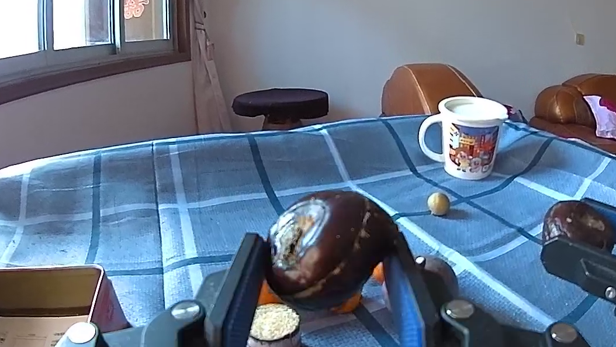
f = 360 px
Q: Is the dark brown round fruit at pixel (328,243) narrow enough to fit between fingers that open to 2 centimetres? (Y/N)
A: N
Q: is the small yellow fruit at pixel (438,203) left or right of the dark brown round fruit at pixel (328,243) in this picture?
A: right
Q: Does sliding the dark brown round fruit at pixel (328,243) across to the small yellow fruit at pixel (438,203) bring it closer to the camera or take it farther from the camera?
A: farther
